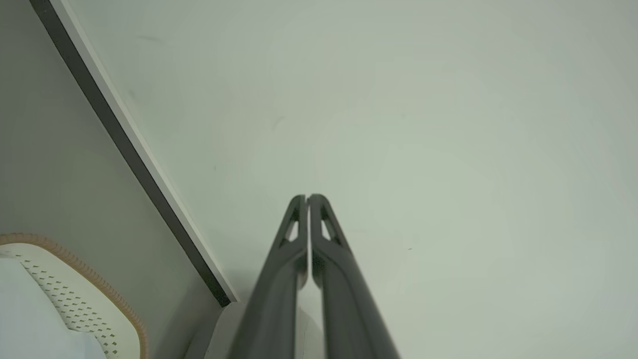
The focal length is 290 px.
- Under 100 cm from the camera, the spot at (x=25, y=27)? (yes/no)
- yes
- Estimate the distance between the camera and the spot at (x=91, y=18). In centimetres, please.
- around 48 cm
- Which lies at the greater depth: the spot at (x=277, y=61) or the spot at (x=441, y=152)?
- the spot at (x=441, y=152)
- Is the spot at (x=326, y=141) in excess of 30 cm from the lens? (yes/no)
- yes
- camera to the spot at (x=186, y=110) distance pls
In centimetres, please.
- around 57 cm
